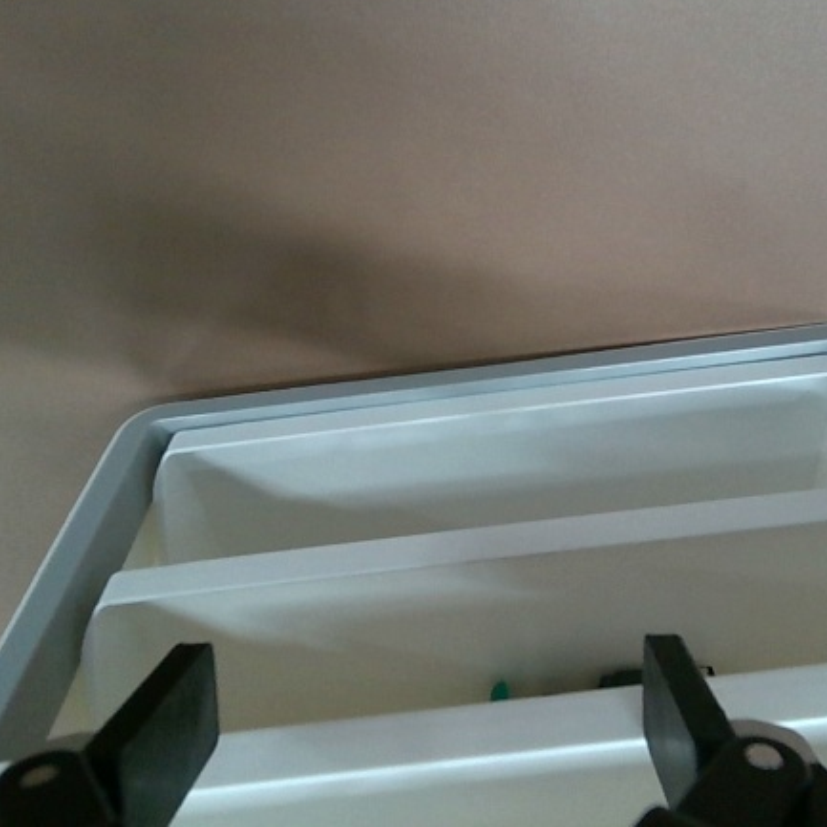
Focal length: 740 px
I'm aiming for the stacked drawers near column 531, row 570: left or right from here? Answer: right
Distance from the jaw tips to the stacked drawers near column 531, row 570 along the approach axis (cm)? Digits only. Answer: 5.1
